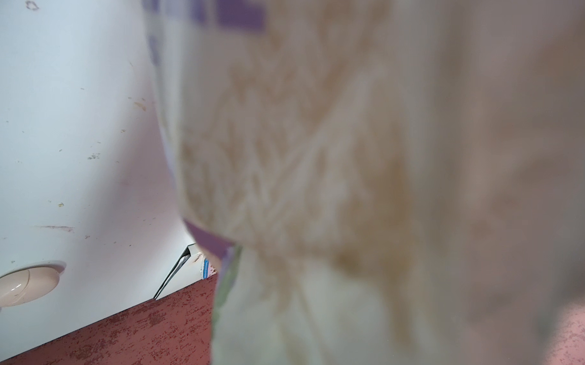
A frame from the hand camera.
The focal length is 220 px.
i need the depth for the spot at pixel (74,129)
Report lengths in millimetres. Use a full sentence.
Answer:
The spot at pixel (74,129) has a depth from the camera of 164 millimetres.
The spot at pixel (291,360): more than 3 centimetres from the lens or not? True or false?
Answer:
true
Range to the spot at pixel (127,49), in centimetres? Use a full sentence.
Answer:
The spot at pixel (127,49) lies at roughly 14.7 centimetres from the camera.
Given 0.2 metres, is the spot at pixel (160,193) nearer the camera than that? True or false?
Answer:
false
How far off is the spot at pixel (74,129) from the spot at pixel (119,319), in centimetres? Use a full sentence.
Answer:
A string stretched from the spot at pixel (119,319) to the spot at pixel (74,129) would measure 56.5 centimetres.
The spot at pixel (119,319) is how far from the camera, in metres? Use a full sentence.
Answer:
The z-distance from the camera to the spot at pixel (119,319) is 0.525 metres.
